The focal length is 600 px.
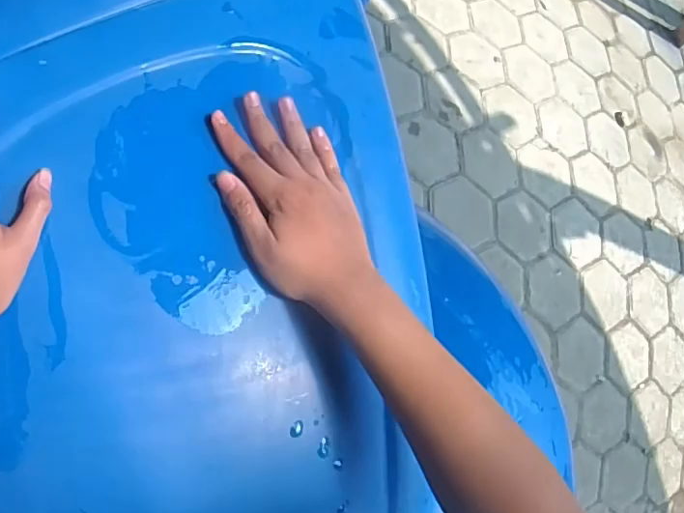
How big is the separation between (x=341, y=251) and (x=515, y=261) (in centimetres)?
125.9

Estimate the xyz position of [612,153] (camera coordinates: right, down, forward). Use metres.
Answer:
(0.931, -0.340, 1.841)

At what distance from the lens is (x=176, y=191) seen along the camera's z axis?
17.87 inches

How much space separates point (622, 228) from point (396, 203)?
150.7 centimetres

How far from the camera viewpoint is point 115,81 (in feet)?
1.47

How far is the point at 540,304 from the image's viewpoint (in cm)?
161.0

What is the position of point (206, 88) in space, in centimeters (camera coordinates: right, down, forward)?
(-11.1, -14.3, 48.0)

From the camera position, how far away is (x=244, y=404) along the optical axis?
0.46m

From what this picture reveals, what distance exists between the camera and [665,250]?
1.85 meters

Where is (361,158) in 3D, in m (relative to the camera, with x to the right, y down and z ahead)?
(0.019, -0.090, 0.544)

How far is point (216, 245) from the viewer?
1.515 feet

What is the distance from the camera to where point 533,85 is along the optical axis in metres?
1.81

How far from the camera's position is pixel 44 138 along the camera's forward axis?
0.41m

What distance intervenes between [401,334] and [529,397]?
1.250ft

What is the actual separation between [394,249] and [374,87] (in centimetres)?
16.8

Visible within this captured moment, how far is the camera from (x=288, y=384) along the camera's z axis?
0.48 meters
